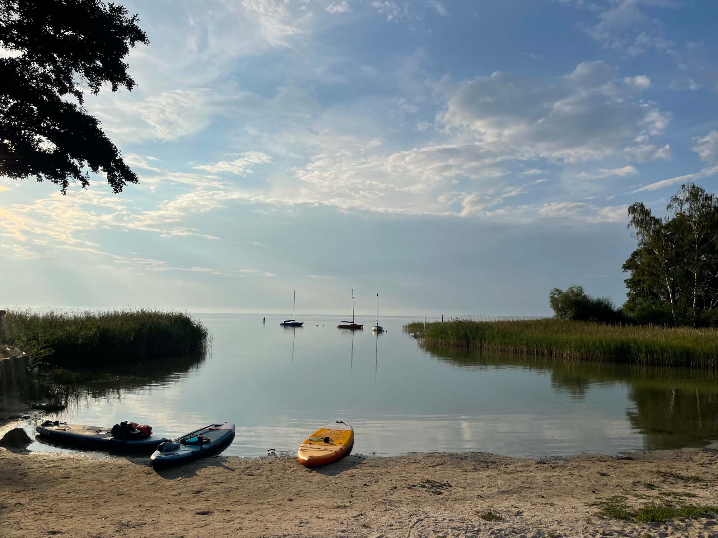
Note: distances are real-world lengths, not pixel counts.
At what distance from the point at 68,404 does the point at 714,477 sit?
15542mm

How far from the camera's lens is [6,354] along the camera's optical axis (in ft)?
45.7

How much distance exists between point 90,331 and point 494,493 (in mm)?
22115

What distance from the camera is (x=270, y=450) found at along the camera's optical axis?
9602mm

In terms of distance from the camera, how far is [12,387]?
1369 centimetres

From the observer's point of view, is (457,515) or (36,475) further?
(36,475)

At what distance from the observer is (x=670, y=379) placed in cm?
2050

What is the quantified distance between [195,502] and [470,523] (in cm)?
365

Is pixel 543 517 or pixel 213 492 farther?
pixel 213 492

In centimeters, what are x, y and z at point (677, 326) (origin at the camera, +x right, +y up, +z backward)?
(2513, -454, -3744)

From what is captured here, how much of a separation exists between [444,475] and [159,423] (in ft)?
26.4

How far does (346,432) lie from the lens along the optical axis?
10.3 m

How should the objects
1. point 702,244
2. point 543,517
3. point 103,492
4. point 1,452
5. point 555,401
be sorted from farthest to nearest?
point 702,244
point 555,401
point 1,452
point 103,492
point 543,517

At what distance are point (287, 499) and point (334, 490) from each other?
2.56ft

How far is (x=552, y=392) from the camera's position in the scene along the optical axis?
703 inches

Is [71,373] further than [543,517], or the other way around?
[71,373]

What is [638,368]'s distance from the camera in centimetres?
2423

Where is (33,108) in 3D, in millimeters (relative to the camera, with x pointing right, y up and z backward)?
(-7699, 3809, -11242)

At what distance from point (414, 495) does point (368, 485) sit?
89 cm

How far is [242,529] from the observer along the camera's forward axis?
16.8 ft

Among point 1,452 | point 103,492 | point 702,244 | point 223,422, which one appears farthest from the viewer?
point 702,244

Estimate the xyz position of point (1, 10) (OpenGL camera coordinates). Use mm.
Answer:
(-7815, 5664, -10391)

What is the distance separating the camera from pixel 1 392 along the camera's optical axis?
43.4 feet
